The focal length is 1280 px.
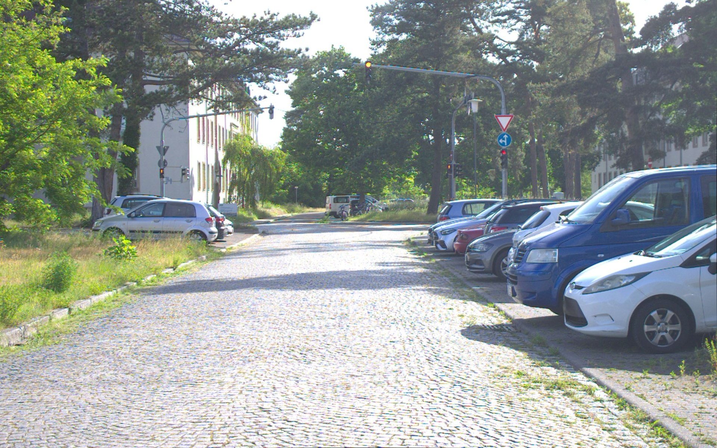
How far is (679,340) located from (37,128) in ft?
87.3

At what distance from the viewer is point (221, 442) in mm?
7986

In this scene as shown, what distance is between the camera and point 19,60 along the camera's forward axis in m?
35.2

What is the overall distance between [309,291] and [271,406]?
11.4 metres

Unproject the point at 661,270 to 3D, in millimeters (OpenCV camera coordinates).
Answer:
(3124, 520, 13101)

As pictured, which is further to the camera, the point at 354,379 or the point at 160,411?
the point at 354,379

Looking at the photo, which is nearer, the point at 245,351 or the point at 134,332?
the point at 245,351

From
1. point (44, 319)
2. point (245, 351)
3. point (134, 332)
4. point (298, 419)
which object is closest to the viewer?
point (298, 419)

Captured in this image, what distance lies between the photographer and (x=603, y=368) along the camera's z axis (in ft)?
39.5

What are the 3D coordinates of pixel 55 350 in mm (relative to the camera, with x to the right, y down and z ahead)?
(-3199, 1387, 13597)

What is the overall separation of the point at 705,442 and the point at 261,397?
334 cm

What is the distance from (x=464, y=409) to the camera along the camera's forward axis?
939cm

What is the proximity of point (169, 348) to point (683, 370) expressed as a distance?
204 inches

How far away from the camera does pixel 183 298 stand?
65.2 ft

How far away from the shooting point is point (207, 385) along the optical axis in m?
10.4

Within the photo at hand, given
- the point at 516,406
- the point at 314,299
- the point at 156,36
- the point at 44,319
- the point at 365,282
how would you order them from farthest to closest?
the point at 156,36, the point at 365,282, the point at 314,299, the point at 44,319, the point at 516,406

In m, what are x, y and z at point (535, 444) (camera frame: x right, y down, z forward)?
(1.13, 1.41, 8.05)

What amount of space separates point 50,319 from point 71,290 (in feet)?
11.4

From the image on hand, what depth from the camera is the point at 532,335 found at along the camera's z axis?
15.7m

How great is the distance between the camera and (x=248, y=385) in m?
10.5

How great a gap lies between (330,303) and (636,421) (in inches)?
377

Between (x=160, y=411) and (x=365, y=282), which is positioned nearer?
(x=160, y=411)

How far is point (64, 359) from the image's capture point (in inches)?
503
